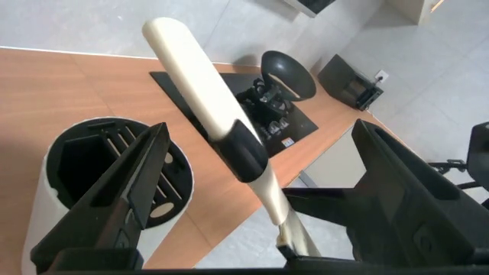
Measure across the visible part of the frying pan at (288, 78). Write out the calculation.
Physical size ≈ 24.6 cm
Edges: (262, 58), (311, 96)
Size in the image = √((311 − 262)² + (96 − 58)²) = 62 px
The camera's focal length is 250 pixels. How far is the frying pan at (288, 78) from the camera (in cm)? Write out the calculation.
Distance from the camera = focal length × physical size / size in the image = 250 × 24.6 / 62 = 99.2 cm
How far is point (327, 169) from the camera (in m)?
1.56
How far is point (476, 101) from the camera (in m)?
1.45
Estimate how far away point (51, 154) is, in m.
0.21
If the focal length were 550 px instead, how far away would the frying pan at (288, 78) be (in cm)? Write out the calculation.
Distance from the camera = focal length × physical size / size in the image = 550 × 24.6 / 62 = 218.2 cm
